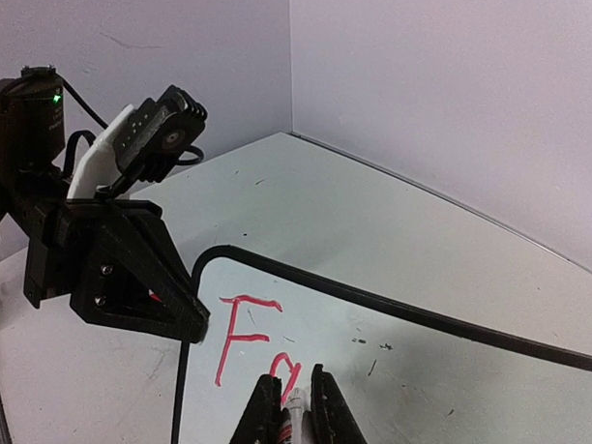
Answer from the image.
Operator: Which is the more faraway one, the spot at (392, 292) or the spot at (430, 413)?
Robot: the spot at (392, 292)
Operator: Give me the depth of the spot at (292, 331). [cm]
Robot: 14.5 cm
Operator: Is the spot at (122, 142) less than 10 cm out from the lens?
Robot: no
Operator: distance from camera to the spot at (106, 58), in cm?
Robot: 45.8 cm
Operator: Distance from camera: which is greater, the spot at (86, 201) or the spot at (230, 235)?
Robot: the spot at (230, 235)
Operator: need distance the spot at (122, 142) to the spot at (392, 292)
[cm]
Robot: 33.7 cm
